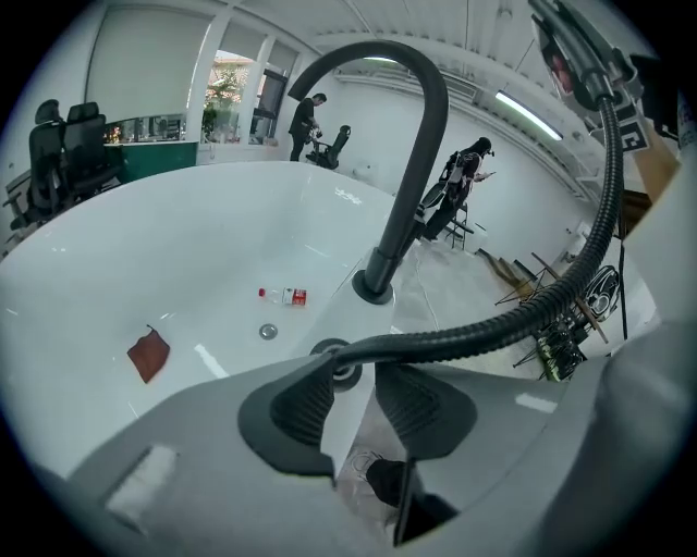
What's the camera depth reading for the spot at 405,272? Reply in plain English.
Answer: The distance from the camera to the spot at 405,272 is 1.40 m.
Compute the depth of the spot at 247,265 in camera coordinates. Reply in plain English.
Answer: The distance from the camera to the spot at 247,265 comes out to 0.67 m.
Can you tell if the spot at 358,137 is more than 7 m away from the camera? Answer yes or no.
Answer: No.
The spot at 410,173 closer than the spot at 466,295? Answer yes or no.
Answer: Yes.
